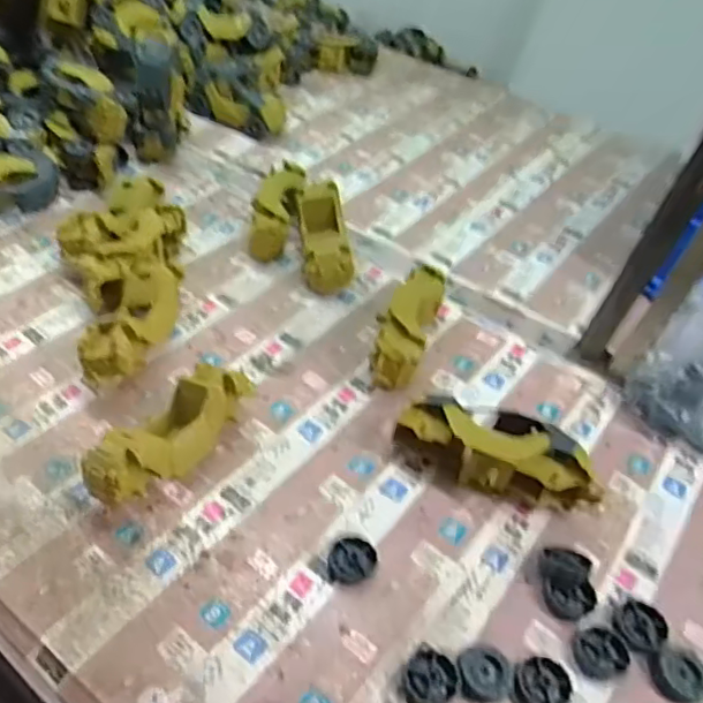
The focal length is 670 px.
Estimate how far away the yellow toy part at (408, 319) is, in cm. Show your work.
Endpoints: (429, 265), (381, 388)
Physical size ≈ 13.9 cm
Size in the image = √((429 − 381)² + (388 − 265)²) = 132 px
Distance = focal length × physical size / size in the image = 670 × 13.9 / 132 = 70.6 cm
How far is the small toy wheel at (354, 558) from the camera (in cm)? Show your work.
Endpoints: (325, 561), (378, 561)
Physical size ≈ 4.2 cm
Size in the image = 378 − 325 = 53 px
Distance = focal length × physical size / size in the image = 670 × 4.2 / 53 = 53.1 cm
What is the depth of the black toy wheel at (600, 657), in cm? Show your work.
Endpoints: (571, 654), (630, 654)
Physical size ≈ 4.3 cm
Size in the image = 630 − 571 = 59 px
Distance = focal length × physical size / size in the image = 670 × 4.3 / 59 = 48.8 cm
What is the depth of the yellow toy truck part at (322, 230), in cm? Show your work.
Endpoints: (320, 179), (330, 295)
Physical size ≈ 13.8 cm
Size in the image = √((330 − 320)² + (295 − 179)²) = 116 px
Distance = focal length × physical size / size in the image = 670 × 13.8 / 116 = 79.7 cm
